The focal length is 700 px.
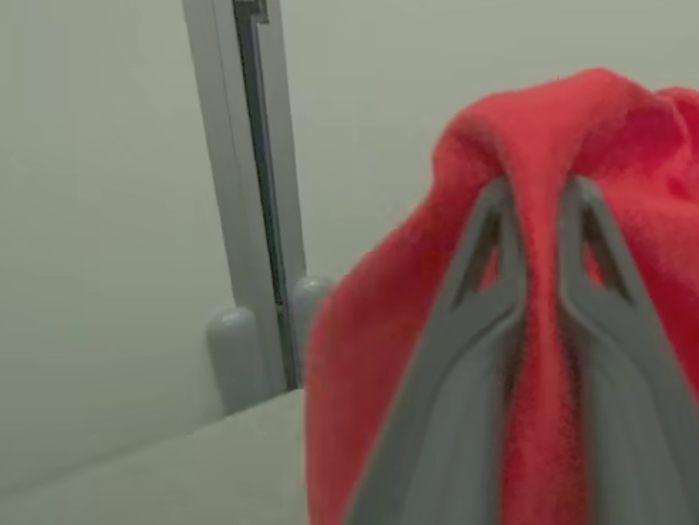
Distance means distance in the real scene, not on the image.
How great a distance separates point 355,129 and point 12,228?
0.243 m

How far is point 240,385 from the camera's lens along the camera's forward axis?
0.654 metres

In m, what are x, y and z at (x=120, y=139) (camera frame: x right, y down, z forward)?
(-0.153, -0.086, 0.533)

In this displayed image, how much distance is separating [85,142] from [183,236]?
10.0 cm

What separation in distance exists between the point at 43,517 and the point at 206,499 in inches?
2.40

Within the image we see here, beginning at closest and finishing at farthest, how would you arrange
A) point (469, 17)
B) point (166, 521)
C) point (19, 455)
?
point (166, 521), point (469, 17), point (19, 455)

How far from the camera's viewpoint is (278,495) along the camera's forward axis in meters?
0.300

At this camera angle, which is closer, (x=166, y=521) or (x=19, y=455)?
(x=166, y=521)

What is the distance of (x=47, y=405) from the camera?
61.9 centimetres

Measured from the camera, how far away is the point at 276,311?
0.652 m

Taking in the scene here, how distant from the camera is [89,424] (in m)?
0.639

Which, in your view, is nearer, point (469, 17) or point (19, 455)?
point (469, 17)

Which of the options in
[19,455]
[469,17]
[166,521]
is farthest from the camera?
[19,455]

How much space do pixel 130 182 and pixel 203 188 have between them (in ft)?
0.160

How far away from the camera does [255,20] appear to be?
1.742 feet

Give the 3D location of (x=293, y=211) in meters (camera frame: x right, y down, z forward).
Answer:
(-0.044, -0.043, 0.616)

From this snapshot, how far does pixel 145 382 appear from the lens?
638mm

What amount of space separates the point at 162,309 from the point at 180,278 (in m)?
0.029

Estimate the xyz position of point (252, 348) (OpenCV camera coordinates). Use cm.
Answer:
(-7.5, 6.9, 64.3)

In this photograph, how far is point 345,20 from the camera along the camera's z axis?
548 mm

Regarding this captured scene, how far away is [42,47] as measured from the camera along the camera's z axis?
0.488 meters

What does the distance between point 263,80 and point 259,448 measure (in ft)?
1.027
